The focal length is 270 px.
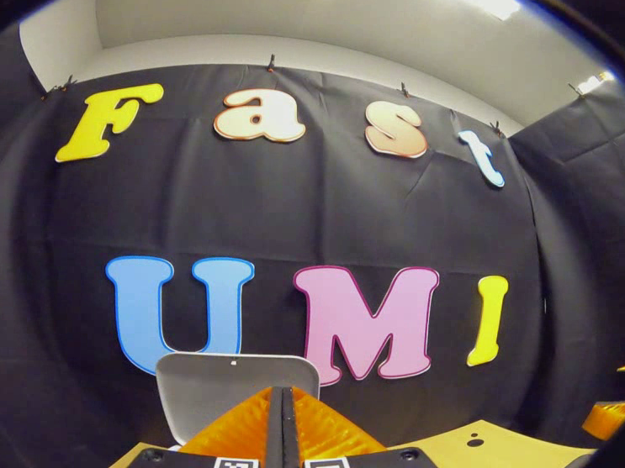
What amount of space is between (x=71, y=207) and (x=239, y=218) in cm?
43.8

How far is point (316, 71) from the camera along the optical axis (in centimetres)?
76.6

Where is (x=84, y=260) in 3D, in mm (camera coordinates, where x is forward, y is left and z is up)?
(447, 515, -50)

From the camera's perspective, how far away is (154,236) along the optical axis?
50.3cm

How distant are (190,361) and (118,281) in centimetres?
34.6

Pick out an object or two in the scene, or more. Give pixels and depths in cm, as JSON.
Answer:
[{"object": "lid", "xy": [215, 381], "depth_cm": 25.6}]

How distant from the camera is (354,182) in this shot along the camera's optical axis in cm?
64.0

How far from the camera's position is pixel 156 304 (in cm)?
47.0

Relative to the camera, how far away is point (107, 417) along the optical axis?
1.232 ft

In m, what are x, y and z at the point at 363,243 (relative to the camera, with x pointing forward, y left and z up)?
(0.605, -0.117, -0.022)

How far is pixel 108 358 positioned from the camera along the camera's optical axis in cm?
42.0

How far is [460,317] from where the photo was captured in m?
0.62

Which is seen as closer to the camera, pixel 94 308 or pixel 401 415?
pixel 94 308

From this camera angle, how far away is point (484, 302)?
2.128ft

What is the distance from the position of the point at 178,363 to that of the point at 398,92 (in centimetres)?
106.6

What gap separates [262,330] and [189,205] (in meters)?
0.35

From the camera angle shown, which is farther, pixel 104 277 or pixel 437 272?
pixel 437 272

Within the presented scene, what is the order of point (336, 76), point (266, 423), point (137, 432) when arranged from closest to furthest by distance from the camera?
point (266, 423) → point (137, 432) → point (336, 76)
